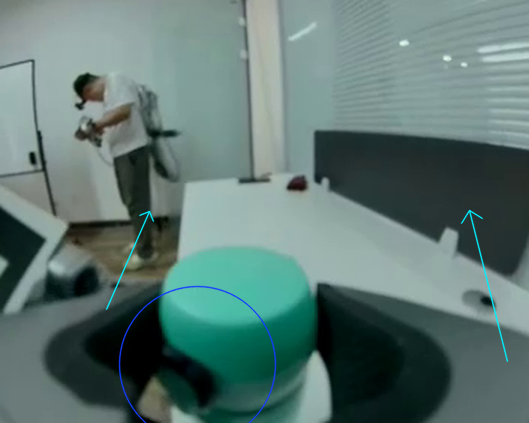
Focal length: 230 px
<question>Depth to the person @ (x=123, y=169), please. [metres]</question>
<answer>Approximately 1.411 m</answer>
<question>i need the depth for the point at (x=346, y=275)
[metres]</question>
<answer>Approximately 0.449 m</answer>
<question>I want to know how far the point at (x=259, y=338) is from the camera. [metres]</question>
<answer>Approximately 0.071 m</answer>
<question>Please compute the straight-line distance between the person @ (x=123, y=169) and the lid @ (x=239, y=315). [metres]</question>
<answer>Approximately 1.703 m</answer>
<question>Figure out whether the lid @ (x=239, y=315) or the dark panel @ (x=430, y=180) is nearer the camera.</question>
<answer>The lid</answer>
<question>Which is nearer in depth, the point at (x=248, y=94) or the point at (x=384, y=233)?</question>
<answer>The point at (x=384, y=233)</answer>
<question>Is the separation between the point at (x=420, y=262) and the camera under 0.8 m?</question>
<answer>Yes</answer>
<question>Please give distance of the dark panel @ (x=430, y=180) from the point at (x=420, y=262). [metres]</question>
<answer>Approximately 0.200 m</answer>
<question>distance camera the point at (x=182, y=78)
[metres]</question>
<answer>Approximately 1.900 m</answer>
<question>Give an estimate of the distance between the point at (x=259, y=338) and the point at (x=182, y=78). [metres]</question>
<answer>Approximately 2.414 m</answer>
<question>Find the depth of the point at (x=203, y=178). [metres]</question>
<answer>Approximately 2.321 m</answer>
